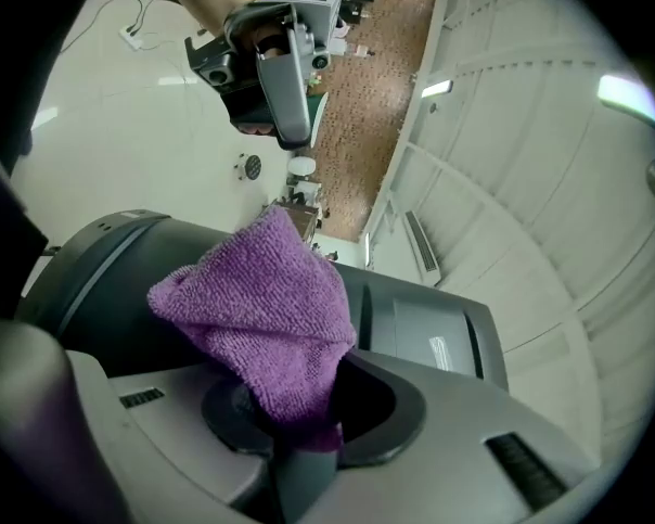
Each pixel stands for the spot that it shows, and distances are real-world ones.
Please estimate how far the spot at (419, 136) lies from the spot at (247, 262). 14.2ft.
Please estimate how far the spot at (405, 179) lies from the spot at (311, 318). 13.6ft.
Please estimate how far the spot at (207, 195) lies from the spot at (407, 242). 8.8ft.
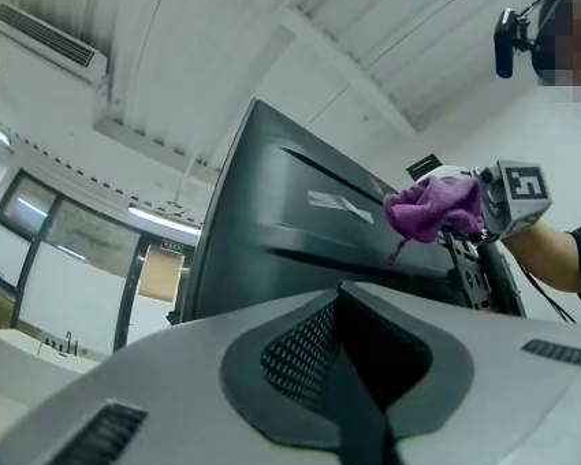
Please estimate how far the spot at (249, 28) lies from the spot at (383, 54). 3.0ft.
Please estimate how far the spot at (159, 186) lies from the spot at (283, 268). 9.3ft.
Please estimate how far the spot at (443, 28) lies from the spot at (335, 14). 2.5ft.
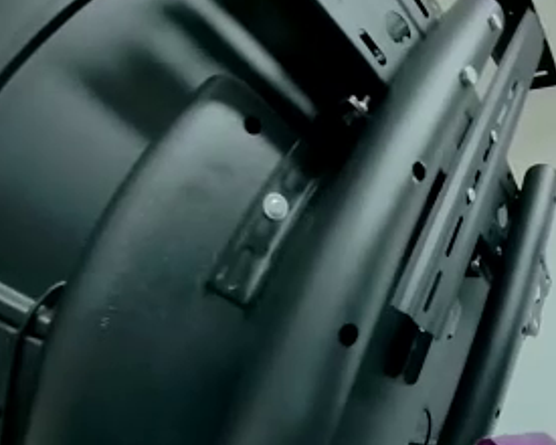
Please estimate how far the spot at (548, 381) lies from the spot at (490, 375). 2.3ft.
Please estimate how far the spot at (552, 201) lies from the spot at (492, 316). 0.6ft.
Please estimate how far the spot at (530, 158) lies from the spot at (550, 124). 0.7ft.
